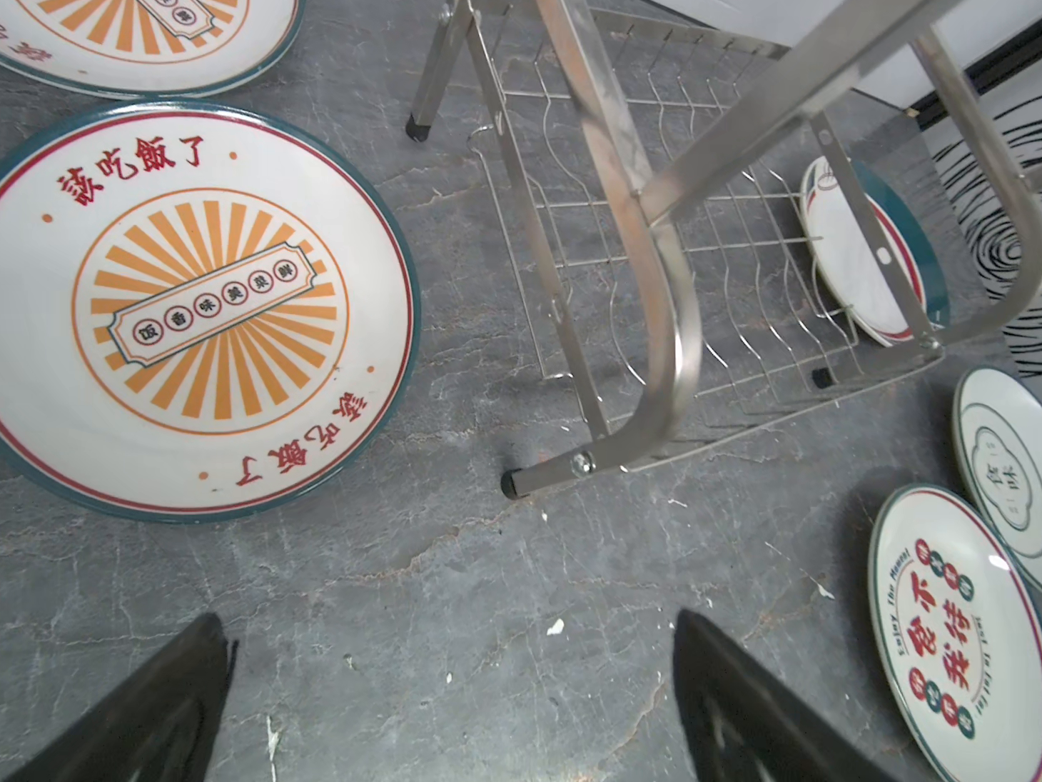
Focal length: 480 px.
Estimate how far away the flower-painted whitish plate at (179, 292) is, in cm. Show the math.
Real span ≈ 19.5 cm
Edges: (176, 101), (176, 520)
Span in pixels = 520 - 101 = 419 px
Depth = focal length * real span / span in pixels = 480 * 19.5 / 419 = 22.3 cm
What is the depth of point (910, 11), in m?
0.090
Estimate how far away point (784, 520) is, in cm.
34.5
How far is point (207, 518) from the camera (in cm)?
19.6
